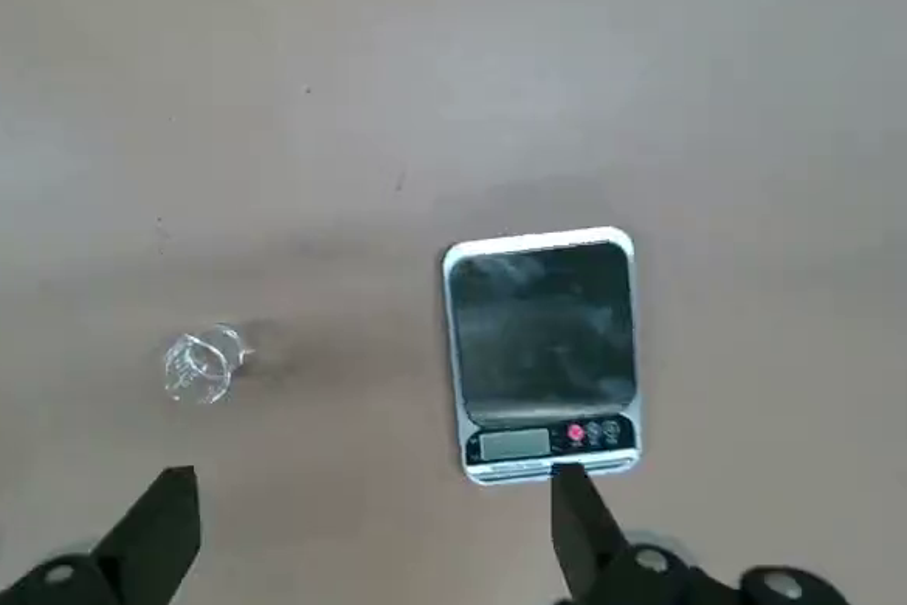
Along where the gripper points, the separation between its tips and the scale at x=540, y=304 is 30.9 cm.
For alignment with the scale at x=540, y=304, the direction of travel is right.
